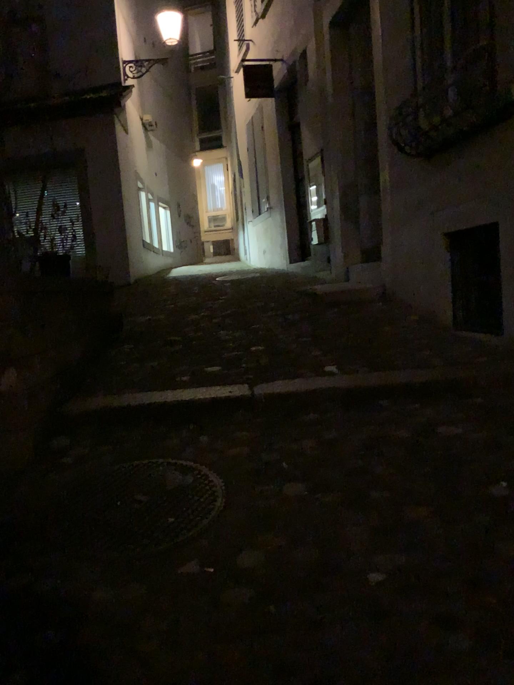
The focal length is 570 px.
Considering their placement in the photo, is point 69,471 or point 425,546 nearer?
point 425,546

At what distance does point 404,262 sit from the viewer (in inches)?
193

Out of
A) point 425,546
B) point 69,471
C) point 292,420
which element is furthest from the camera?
point 292,420

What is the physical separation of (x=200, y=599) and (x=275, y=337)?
2.76 meters

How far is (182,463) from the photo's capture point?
8.43ft

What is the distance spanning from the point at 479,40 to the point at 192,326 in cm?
284

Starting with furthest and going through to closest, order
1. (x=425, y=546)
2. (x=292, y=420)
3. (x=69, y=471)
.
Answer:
(x=292, y=420) → (x=69, y=471) → (x=425, y=546)

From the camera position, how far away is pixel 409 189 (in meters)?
4.70

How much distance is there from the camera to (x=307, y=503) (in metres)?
2.21

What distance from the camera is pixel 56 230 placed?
4.45 meters

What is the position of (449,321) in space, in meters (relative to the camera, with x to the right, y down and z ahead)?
(1.54, -0.11, 4.50)

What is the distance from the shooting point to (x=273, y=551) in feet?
6.32

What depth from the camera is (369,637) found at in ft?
5.16

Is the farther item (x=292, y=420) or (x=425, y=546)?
(x=292, y=420)

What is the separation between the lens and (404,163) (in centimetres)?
471

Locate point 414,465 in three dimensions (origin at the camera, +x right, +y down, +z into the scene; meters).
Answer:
(0.69, 0.57, 2.47)

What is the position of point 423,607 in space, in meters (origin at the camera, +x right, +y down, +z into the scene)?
(0.50, 0.81, 1.68)

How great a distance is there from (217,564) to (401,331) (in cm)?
281

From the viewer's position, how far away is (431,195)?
439 cm

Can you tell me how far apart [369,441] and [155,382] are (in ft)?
4.62

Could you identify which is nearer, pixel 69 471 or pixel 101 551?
pixel 101 551

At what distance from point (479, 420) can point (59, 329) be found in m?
2.30

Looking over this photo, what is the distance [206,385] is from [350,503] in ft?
4.64
